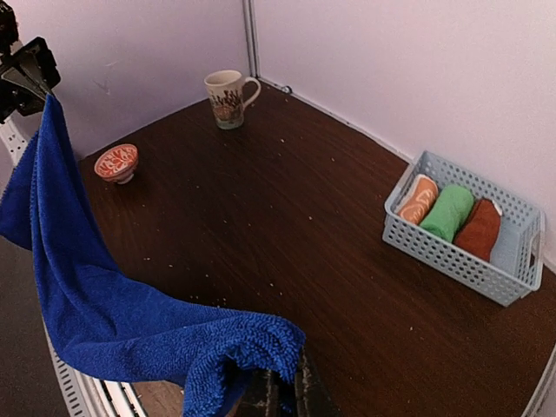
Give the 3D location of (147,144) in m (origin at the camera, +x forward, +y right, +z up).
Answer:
(0.746, -0.374, 0.172)

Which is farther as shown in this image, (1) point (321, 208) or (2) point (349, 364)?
(1) point (321, 208)

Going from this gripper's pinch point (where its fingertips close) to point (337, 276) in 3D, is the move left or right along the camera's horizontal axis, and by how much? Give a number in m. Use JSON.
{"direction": "right", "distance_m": 0.087}

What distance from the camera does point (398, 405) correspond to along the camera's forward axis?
0.314 meters

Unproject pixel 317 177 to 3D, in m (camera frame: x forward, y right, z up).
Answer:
(0.616, 0.074, 0.061)

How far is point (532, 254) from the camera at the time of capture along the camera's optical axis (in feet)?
1.264

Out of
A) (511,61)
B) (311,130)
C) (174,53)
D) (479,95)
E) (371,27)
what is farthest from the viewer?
(174,53)

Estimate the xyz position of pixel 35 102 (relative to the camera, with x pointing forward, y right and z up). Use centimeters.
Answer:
(22.1, -26.1, 10.9)

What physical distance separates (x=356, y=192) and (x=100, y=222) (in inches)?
21.75

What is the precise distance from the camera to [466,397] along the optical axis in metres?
0.303

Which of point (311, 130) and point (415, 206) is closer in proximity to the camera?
point (415, 206)

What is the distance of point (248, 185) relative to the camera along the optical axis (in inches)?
24.05

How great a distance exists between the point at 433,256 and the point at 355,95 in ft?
1.534

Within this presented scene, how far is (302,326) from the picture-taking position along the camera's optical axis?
0.407 meters

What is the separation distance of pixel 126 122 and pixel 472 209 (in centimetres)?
95.9

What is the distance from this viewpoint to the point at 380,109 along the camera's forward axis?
26.35 inches

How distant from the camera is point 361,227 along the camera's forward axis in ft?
1.715

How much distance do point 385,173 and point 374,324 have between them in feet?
1.114

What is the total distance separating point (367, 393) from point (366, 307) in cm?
13.2

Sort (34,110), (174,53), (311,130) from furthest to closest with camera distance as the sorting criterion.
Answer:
(174,53) → (311,130) → (34,110)

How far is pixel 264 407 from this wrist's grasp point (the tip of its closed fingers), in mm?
33

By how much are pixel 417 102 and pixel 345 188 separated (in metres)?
0.255

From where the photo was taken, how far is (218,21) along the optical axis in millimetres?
816

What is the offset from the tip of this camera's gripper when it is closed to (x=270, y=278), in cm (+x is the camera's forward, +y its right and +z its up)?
(37.1, -2.0, -6.0)

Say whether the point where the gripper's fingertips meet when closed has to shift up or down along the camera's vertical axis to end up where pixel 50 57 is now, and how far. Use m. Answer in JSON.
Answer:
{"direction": "up", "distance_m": 0.241}

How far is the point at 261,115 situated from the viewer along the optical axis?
0.801 m

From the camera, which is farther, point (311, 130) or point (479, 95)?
point (311, 130)
